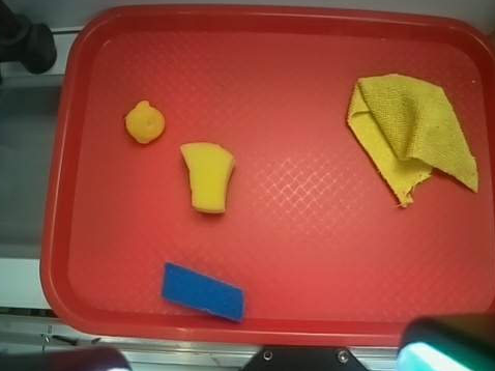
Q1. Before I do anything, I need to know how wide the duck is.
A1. 1.3 inches

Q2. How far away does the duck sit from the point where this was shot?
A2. 11.7 inches

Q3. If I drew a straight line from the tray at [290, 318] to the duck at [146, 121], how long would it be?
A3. 8.4 inches

